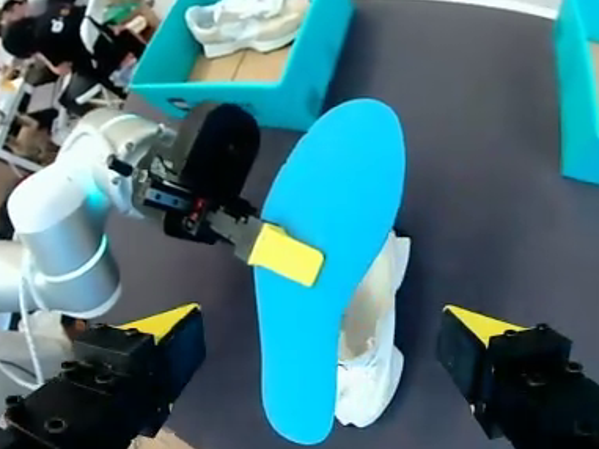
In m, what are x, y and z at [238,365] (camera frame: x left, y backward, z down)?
(0.105, -0.519, 0.239)

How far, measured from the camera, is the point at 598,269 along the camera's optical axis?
0.331 metres

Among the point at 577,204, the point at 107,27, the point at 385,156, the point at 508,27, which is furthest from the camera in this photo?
the point at 107,27

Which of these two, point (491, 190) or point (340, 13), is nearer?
point (491, 190)

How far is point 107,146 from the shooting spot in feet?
0.897

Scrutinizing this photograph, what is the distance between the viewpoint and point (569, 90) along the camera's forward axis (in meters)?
0.337

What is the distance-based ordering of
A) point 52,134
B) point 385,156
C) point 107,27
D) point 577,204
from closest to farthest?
point 385,156 < point 577,204 < point 107,27 < point 52,134

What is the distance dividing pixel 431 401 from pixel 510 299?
18.1 centimetres

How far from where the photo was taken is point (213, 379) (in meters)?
0.532

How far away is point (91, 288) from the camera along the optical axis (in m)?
0.322

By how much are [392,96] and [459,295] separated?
33.2 cm

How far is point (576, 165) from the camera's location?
33.4 cm

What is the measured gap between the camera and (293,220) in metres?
0.211

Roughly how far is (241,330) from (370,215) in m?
0.406

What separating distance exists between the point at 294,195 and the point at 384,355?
0.850 feet

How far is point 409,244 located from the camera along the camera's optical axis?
44.5 centimetres

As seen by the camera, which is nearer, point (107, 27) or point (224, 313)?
point (224, 313)

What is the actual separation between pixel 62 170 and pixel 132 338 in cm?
31.0

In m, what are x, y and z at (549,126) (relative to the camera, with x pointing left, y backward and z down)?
(-0.388, -0.391, -0.144)

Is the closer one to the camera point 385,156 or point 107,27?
point 385,156

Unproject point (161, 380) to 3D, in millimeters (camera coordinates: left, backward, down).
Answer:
(39, -79, 44)

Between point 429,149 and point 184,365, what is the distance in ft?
1.519

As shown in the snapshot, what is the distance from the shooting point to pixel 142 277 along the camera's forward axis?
635 millimetres
